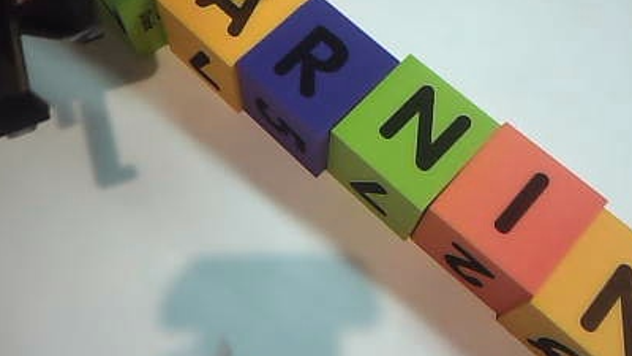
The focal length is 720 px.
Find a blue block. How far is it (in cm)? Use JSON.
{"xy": [316, 65], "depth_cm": 30.6}
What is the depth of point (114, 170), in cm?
33.9
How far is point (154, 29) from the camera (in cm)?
34.6
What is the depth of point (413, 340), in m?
0.31
